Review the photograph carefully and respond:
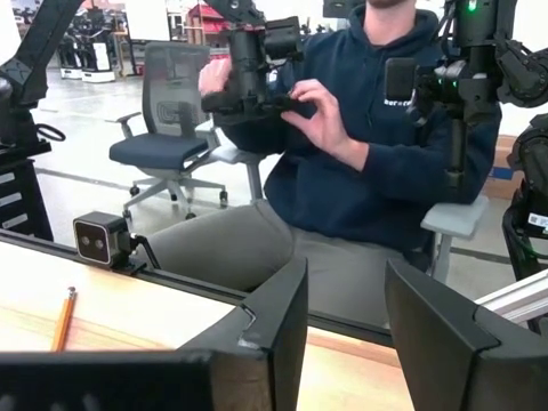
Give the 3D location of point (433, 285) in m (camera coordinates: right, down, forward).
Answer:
(0.036, 0.018, 0.081)

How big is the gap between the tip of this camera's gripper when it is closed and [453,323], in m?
0.045

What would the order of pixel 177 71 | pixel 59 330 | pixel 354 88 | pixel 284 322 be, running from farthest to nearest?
pixel 177 71 → pixel 354 88 → pixel 59 330 → pixel 284 322

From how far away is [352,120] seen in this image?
2.015ft

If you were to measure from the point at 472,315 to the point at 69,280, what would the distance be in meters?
0.462

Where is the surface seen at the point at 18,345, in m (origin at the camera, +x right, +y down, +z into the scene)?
(-0.225, 0.124, 0.350)

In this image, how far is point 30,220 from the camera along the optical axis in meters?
0.761

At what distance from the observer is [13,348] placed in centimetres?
34.7

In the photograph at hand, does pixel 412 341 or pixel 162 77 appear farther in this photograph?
pixel 162 77

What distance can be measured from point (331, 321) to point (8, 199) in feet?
2.196

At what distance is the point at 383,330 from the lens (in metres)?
0.337

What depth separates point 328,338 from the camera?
0.331 m

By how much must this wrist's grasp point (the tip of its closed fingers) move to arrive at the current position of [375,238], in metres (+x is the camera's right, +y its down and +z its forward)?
(0.153, 0.036, 0.515)

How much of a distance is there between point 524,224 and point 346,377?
0.290 m

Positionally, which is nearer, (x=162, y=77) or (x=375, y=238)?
(x=375, y=238)

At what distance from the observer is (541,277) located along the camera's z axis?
23.3 cm

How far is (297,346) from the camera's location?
81mm

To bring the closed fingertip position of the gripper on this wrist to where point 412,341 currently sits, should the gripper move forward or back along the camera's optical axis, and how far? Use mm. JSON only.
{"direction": "back", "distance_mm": 27}

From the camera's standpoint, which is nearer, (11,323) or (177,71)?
(11,323)

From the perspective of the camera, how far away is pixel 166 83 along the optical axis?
2.000 metres

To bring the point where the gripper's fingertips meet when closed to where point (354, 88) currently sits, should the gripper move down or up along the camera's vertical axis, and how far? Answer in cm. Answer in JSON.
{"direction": "up", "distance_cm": 21.6}

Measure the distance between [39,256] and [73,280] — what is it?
78 millimetres

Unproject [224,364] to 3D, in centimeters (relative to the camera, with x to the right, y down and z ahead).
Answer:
(-0.5, 1.6, 3.7)

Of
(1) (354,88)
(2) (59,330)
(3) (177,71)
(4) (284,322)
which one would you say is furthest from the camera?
(3) (177,71)

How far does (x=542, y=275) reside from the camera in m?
0.234

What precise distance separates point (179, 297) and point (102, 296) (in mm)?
82

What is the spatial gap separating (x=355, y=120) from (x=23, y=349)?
520 millimetres
